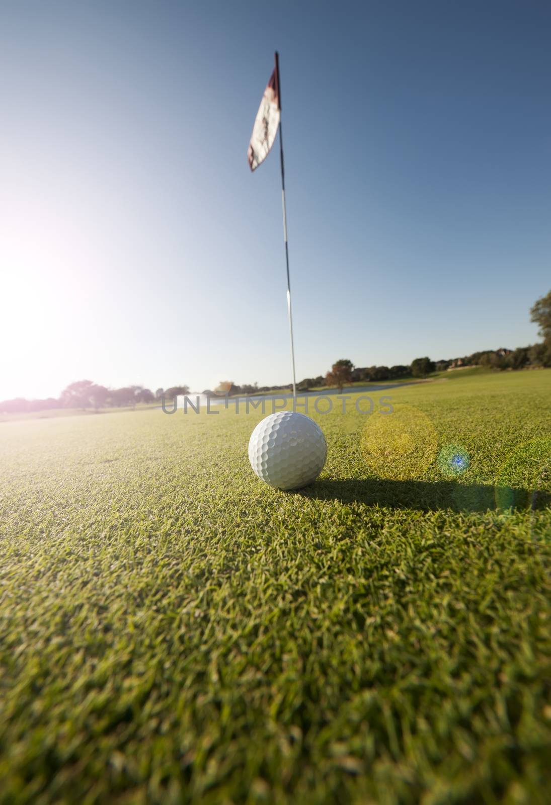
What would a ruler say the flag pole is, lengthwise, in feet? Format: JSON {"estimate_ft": 6.2}
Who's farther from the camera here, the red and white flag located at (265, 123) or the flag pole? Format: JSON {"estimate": "red and white flag"}
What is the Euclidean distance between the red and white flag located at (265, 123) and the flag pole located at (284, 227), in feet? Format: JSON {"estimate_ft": 3.0}
